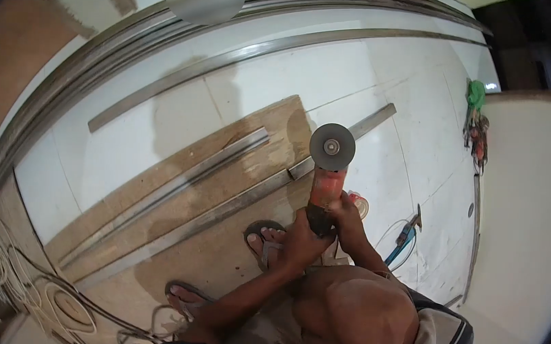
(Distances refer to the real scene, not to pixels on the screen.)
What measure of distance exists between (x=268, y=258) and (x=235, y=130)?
326 mm

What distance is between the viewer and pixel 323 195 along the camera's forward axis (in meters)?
0.415

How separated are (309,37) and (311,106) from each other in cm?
21.5

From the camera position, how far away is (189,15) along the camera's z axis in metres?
0.347

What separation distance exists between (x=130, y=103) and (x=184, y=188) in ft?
0.849

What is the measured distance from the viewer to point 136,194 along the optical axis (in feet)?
1.423

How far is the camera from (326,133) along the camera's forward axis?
372 millimetres

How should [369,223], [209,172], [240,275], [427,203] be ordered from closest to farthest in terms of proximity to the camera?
[209,172], [240,275], [369,223], [427,203]

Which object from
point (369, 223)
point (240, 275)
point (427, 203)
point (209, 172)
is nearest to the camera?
point (209, 172)

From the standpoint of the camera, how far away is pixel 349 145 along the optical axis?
36.2 cm

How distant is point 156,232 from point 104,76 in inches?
16.18

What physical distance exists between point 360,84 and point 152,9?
60.5cm

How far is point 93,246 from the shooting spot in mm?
397

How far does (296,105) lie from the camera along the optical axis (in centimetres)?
51.3

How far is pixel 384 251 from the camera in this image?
0.673 m

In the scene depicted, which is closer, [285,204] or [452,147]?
[285,204]

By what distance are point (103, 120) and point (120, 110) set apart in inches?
2.18

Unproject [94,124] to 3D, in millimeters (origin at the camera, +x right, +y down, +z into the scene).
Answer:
(-464, -123, 375)

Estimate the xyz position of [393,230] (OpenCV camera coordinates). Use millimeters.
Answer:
(439, 216, 668)

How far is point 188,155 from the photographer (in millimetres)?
461

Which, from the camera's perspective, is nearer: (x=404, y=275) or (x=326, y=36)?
(x=326, y=36)

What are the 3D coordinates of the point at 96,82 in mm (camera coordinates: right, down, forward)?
(-417, -213, 322)

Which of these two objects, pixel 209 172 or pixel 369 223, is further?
pixel 369 223
